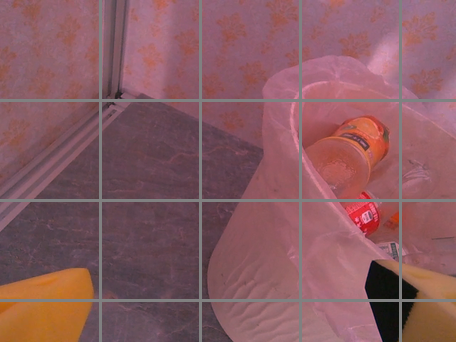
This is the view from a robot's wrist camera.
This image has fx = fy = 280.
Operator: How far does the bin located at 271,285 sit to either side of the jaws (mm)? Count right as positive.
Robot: 41
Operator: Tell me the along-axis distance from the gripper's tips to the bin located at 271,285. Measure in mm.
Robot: 125
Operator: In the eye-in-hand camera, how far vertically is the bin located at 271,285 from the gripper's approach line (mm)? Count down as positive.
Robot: 142
